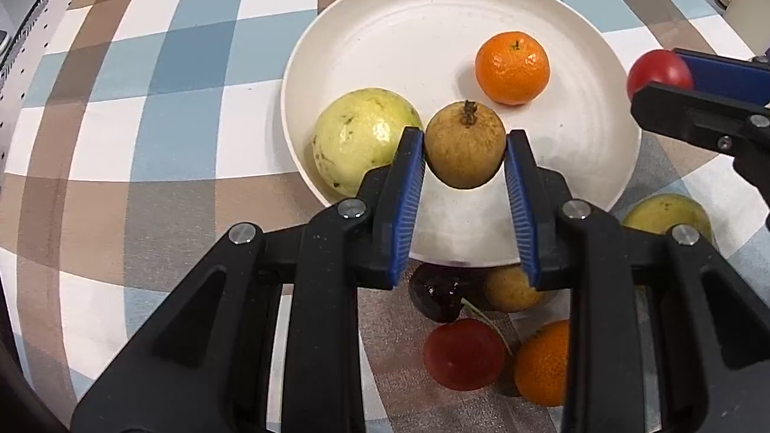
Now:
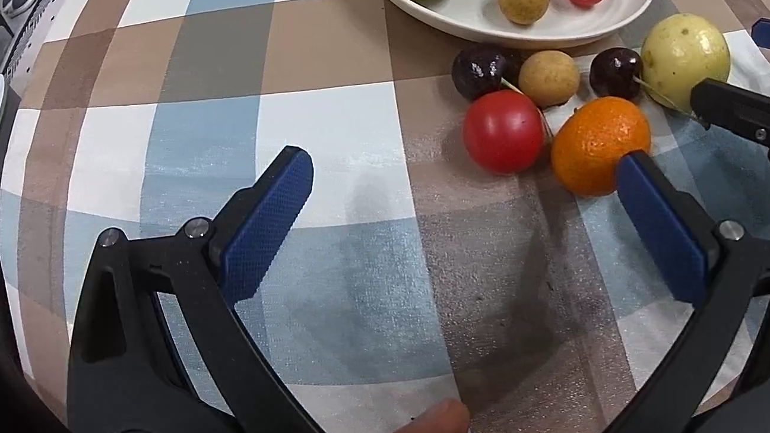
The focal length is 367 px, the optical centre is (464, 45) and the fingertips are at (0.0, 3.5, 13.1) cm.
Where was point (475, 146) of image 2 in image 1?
[437, 375]
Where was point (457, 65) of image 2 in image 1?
[414, 283]
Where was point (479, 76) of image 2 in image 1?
[438, 298]
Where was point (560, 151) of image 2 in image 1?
[521, 370]
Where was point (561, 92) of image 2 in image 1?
[527, 305]
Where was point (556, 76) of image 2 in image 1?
[522, 293]
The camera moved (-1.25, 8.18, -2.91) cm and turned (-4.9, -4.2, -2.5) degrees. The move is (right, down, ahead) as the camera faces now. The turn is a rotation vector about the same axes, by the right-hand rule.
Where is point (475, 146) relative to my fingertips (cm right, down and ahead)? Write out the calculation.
Same point in image 1: (437, 375)
Lens distortion: too large to triangulate
Depth by eye ≈ 14.0 cm
Right of the camera = (x − centre x) × depth ÷ focal length = (475 − 464) × 14.0 ÷ 367 = 0.4 cm
Down from the camera = (y − centre y) × depth ÷ focal length = (146 − 45) × 14.0 ÷ 367 = 3.9 cm
Offset = (right, down, depth) − fingertips = (0.4, 3.9, 14.0) − (0.0, 3.5, 13.1) = (0.4, 0.4, 0.9) cm
Would the fingertips close on that exact spot? maybe
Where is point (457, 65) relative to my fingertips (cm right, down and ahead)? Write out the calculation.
Same point in image 1: (414, 283)
Lens distortion: too large to triangulate
Depth by eye ≈ 16.7 cm
Right of the camera = (x − centre x) × depth ÷ focal length = (457 − 464) × 16.7 ÷ 367 = -0.3 cm
Down from the camera = (y − centre y) × depth ÷ focal length = (65 − 45) × 16.7 ÷ 367 = 0.9 cm
Offset = (right, down, depth) − fingertips = (-0.3, 0.9, 16.7) − (0.0, 3.5, 13.1) = (-0.3, -2.6, 3.6) cm
Would the fingertips close on that exact spot? no
